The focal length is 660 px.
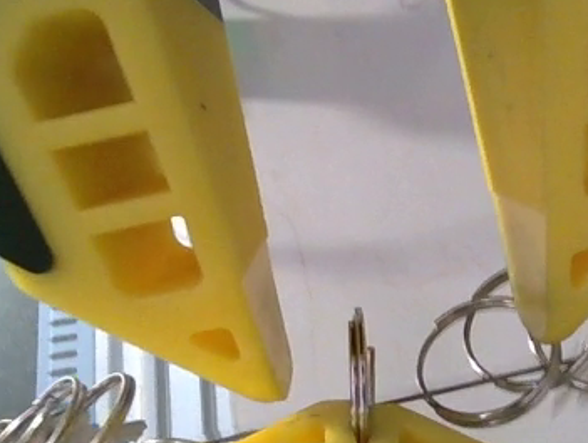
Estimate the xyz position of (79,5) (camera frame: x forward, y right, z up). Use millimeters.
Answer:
(62, -20, 20)

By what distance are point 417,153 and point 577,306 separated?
371 millimetres

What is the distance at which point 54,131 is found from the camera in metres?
0.07

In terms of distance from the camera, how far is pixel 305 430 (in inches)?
3.24

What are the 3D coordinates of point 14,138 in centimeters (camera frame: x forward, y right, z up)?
(6.8, -2.8, 0.8)

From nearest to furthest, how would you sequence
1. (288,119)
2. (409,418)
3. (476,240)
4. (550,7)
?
(550,7) < (409,418) < (476,240) < (288,119)

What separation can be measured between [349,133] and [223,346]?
1.266ft

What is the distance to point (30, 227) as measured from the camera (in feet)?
0.24

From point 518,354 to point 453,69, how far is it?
20.3cm

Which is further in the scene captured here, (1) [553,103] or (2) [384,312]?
(2) [384,312]

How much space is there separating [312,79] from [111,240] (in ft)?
1.37

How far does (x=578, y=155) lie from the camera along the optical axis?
72 mm

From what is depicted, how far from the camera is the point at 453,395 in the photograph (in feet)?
1.29

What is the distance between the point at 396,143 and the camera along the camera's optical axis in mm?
452

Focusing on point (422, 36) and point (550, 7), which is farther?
point (422, 36)

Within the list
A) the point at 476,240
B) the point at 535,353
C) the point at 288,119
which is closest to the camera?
the point at 535,353

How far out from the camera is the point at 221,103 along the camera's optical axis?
9.3 cm

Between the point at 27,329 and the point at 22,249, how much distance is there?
0.42m

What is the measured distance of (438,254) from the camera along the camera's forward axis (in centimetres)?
42.3

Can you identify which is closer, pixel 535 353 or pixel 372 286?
pixel 535 353

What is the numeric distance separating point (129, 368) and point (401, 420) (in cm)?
38.1

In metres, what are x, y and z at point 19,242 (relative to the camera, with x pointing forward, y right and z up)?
(0.075, -0.030, -0.002)

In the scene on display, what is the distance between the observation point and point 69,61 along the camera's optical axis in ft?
0.23
